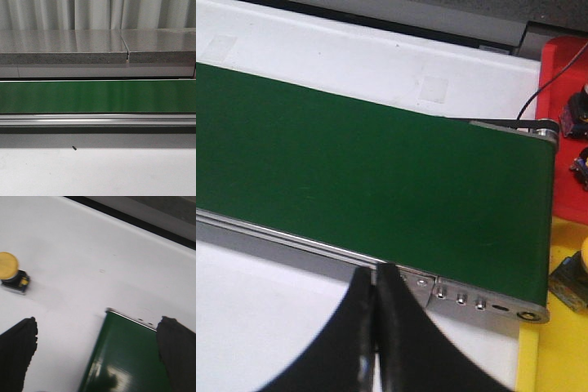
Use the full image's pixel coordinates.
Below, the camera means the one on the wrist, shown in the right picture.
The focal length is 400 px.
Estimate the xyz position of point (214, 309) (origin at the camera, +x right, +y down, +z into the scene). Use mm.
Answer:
(-151, 96, 339)

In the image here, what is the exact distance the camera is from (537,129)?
0.37 m

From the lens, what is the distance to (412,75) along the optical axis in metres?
0.50

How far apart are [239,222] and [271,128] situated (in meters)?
0.09

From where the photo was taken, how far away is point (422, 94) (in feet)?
1.58

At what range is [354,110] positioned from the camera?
36.8 centimetres

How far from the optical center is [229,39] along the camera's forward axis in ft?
1.70

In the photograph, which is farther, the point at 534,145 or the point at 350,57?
the point at 350,57

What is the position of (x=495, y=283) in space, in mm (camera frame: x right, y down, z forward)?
(73, 62, 291)

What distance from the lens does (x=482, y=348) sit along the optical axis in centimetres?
33.5

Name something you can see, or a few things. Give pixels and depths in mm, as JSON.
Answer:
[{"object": "red tray", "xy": [572, 204], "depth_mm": 408}, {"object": "green belt", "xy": [318, 156], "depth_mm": 340}]

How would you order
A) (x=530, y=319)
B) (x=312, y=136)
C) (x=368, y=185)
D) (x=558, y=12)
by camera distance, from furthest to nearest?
(x=558, y=12)
(x=312, y=136)
(x=368, y=185)
(x=530, y=319)

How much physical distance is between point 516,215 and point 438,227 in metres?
0.06

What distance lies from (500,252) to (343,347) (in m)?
0.25

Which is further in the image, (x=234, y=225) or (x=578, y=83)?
(x=578, y=83)

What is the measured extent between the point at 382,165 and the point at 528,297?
0.15 metres

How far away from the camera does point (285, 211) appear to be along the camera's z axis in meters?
0.31

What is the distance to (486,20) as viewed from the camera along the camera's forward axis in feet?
1.62
